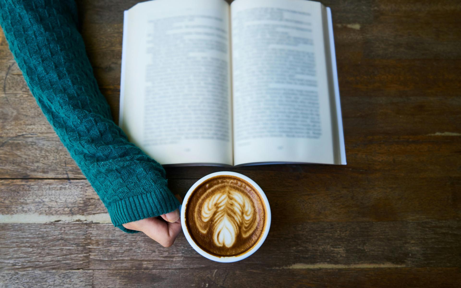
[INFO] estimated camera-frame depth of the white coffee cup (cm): 34.2
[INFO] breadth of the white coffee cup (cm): 9.5
